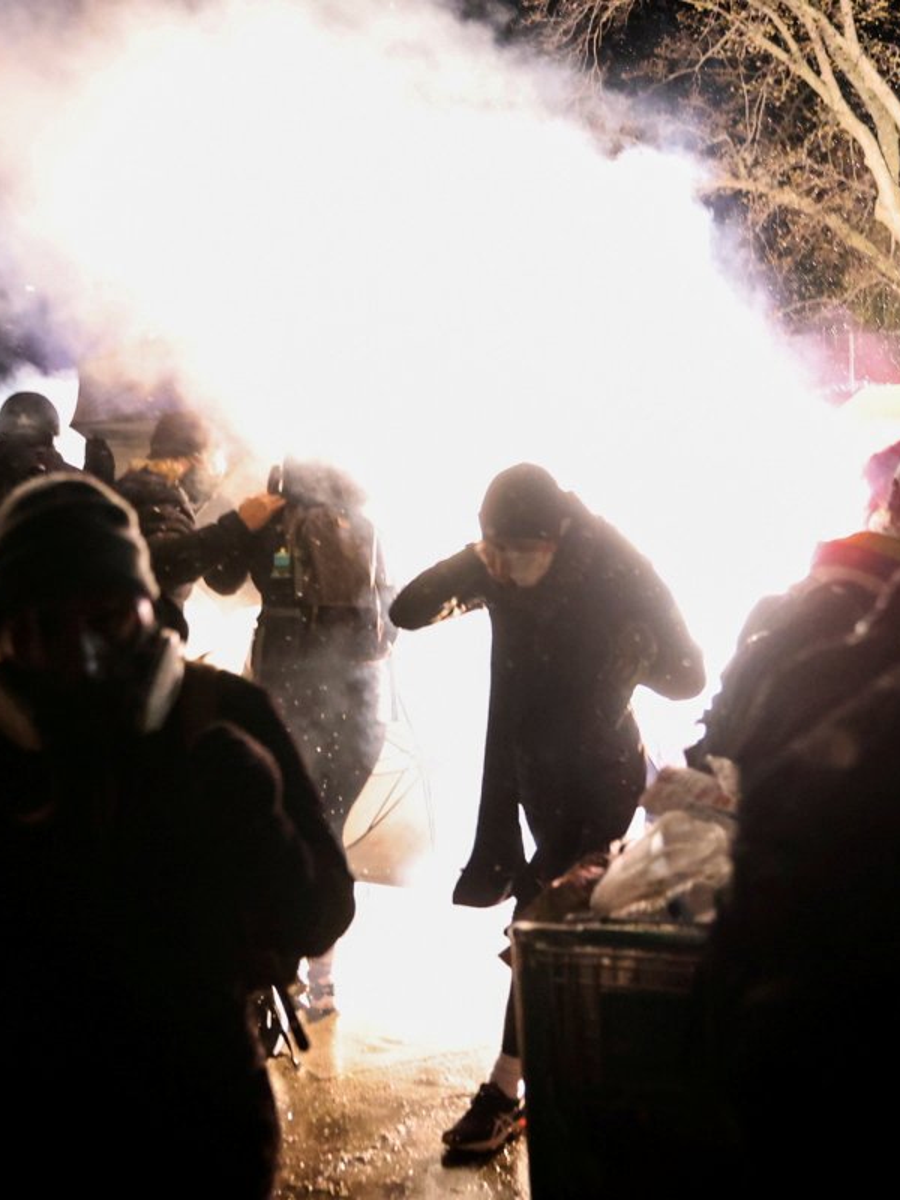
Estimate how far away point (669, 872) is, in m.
3.029
